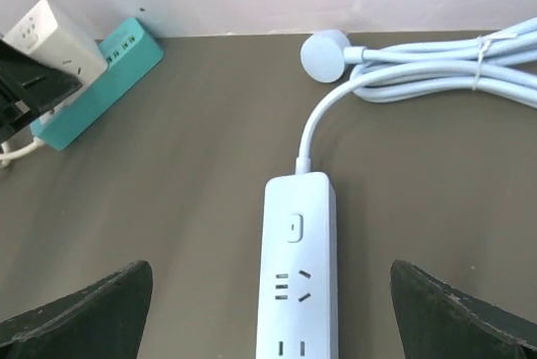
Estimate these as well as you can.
If columns are counted from the image's left edge, is the teal strip at <98, 85>'s column number minus the pale power strip at <296, 314>'s negative or positive?
=> Negative
Moving sideways, through which edge could the cube at <48, 34> leave the frame only after the longer trip: right or left?
=> Right
If the arm swaps the places of the cube at <48, 34> and the pale power strip at <296, 314>, which way does the cube at <48, 34> travel in the image, right or left?
=> Right
If something moved straight from the lens to each object at the same pace, which trip, to the pale power strip at <296, 314> or the cube at <48, 34>, would be slower?
=> The cube
